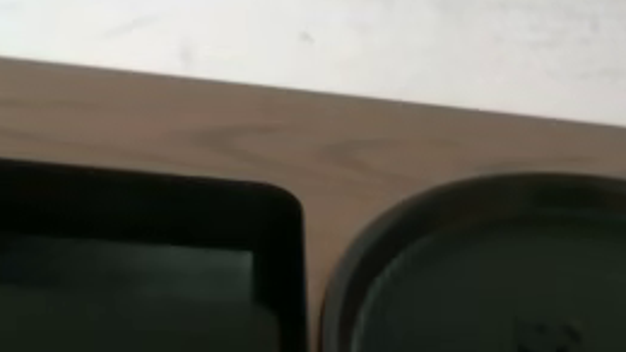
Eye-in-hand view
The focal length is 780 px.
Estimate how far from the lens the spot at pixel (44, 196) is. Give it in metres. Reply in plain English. The picture puts the spot at pixel (44, 196) at a depth of 0.396m.
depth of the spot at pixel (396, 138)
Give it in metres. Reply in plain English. The camera depth at the spot at pixel (396, 138) is 0.570m.
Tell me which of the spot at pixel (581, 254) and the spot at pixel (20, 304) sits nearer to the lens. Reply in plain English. Of the spot at pixel (20, 304) and the spot at pixel (581, 254), the one nearer the lens is the spot at pixel (20, 304).
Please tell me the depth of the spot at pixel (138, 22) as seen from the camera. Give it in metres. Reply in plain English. The distance between the lens and the spot at pixel (138, 22) is 0.593m.
